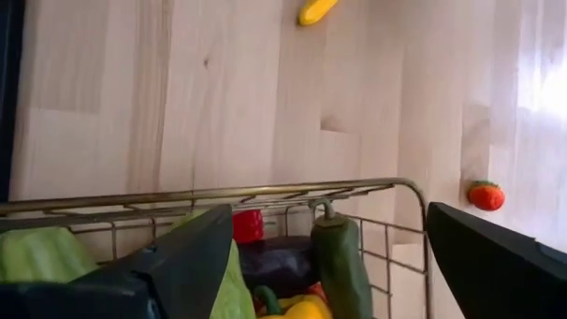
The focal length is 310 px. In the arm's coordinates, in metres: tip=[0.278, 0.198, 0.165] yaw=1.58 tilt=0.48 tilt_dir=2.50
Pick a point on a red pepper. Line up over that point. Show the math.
Red pepper: pixel (248, 224)
Spot straight below the gripper: (251, 190)
Error right in the image ≈ -0.006 m
Error up in the image ≈ -0.025 m
Image right, in the arm's axes = (cos(yaw), sin(yaw)) = (cos(1.58), sin(1.58)) = (-0.009, 1.000)
Image up, in the arm's axes = (-sin(yaw), cos(yaw)) = (-1.000, -0.009)
Move = error right × image right + error up × image up = -0.006 × (-0.009, 1.000) + (-0.025) × (-1.000, -0.009) = (0.025, -0.006) m
Goal = tip + move = (0.278, 0.198) + (0.025, -0.006) = (0.303, 0.192) m
Length of the move = √(0.025² + (-0.006)²) = 0.026 m
Already lined up (within 0.02 m)? 0.026 ≥ 0.02, so no
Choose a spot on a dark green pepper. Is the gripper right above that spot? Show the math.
Dark green pepper: pixel (335, 232)
Spot straight below the gripper: (251, 190)
Error right in the image ≈ 0.049 m
Error up in the image ≈ -0.025 m
Image right, in the arm's axes = (cos(yaw), sin(yaw)) = (cos(1.58), sin(1.58)) = (-0.009, 1.000)
Image up, in the arm's axes = (-sin(yaw), cos(yaw)) = (-1.000, -0.009)
Move = error right × image right + error up × image up = 0.049 × (-0.009, 1.000) + (-0.025) × (-1.000, -0.009) = (0.025, 0.049) m
Goal = tip + move = (0.278, 0.198) + (0.025, 0.049) = (0.303, 0.247) m
Length of the move = √(0.025² + 0.049²) = 0.055 m
Lined up (within 0.02 m)? 0.055 ≥ 0.02, so no
